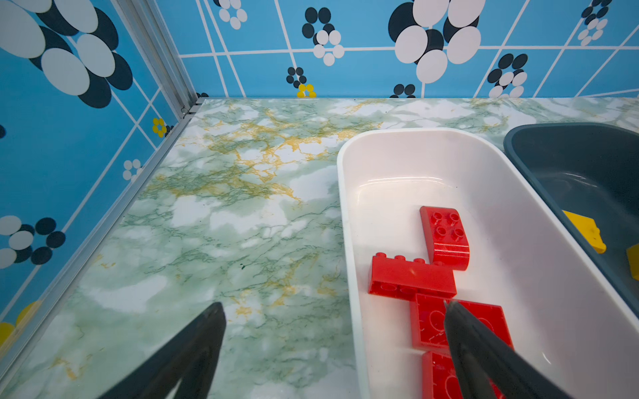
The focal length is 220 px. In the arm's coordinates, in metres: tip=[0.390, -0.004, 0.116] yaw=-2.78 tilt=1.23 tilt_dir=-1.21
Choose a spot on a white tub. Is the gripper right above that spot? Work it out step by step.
White tub: pixel (573, 326)
Where the gripper would land: (332, 359)
Offset right in the image ≈ 0.168 m
Offset up in the image ≈ 0.010 m
Image right, in the arm's axes = (cos(yaw), sin(yaw)) = (cos(-2.78), sin(-2.78)) = (-0.935, -0.354)
Image up, in the arm's axes = (-sin(yaw), cos(yaw)) = (0.354, -0.935)
Move = offset right * image right + offset up * image up = 0.168 * (-0.935, -0.354) + 0.010 * (0.354, -0.935) = (-0.154, -0.069) m
Target = tip + move = (0.390, -0.004) + (-0.154, -0.069) = (0.236, -0.073) m
Length of the move = sqrt((-0.154)^2 + (-0.069)^2) = 0.169 m
Lined up (within 0.02 m)? 0.169 >= 0.02, so no
